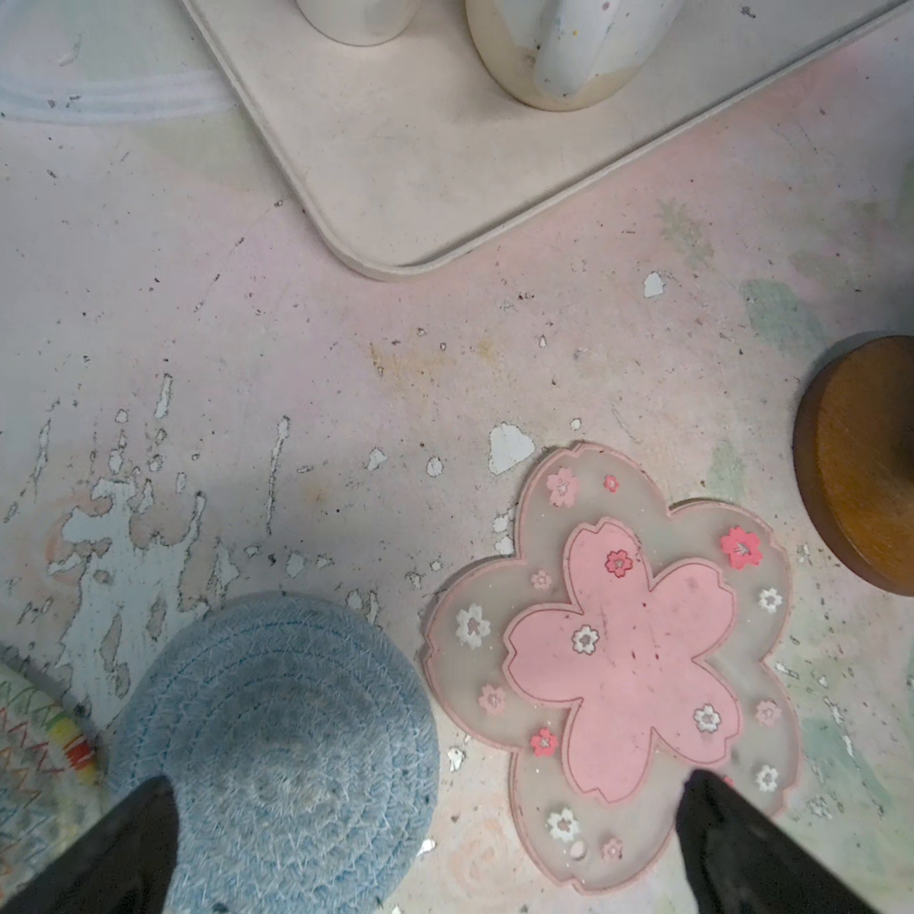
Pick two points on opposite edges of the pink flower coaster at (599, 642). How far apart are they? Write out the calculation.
True size ≈ 14.7 cm
Edges: (481, 740), (787, 559)
Size in pixels = √((787 − 481)² + (740 − 559)²) = 356 px
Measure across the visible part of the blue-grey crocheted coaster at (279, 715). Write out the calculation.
True size ≈ 10.8 cm
Edges: (111, 754), (437, 754)
Size in pixels = 437 − 111 = 326 px
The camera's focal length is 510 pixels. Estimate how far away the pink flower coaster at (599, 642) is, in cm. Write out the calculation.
Depth = focal length × true size / size in pixels = 510 × 14.7 / 356 = 21.1 cm
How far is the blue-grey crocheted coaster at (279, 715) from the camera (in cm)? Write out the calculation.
Depth = focal length × true size / size in pixels = 510 × 10.8 / 326 = 16.9 cm
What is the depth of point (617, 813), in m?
0.193
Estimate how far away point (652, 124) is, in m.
0.240
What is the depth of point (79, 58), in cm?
20.8
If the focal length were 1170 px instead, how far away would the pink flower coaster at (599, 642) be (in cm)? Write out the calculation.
Depth = focal length × true size / size in pixels = 1170 × 14.7 / 356 = 48.3 cm
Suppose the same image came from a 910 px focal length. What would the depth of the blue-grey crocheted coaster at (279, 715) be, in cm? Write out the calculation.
Depth = focal length × true size / size in pixels = 910 × 10.8 / 326 = 30.1 cm
